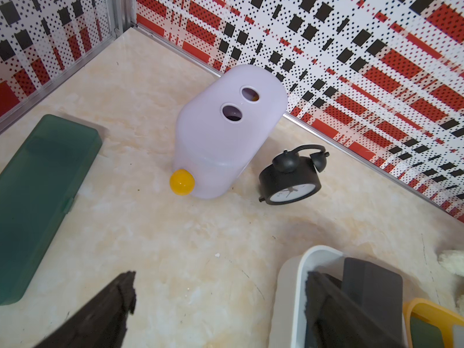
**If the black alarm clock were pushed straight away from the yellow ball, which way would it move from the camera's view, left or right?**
right

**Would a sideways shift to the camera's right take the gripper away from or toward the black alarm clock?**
toward

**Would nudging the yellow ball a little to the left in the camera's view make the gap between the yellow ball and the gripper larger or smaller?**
larger

